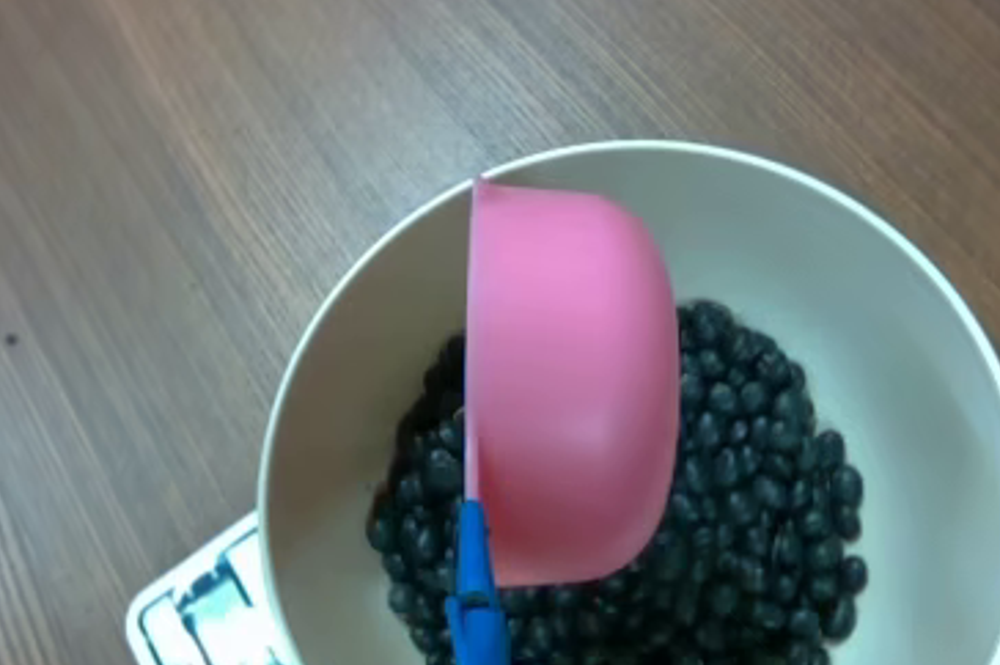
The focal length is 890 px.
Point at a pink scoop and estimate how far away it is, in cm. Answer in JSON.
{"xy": [575, 369], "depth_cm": 13.3}
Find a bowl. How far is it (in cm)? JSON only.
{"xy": [776, 245], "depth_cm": 22.7}
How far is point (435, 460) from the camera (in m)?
0.239
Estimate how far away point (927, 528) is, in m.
0.215
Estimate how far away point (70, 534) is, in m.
0.322
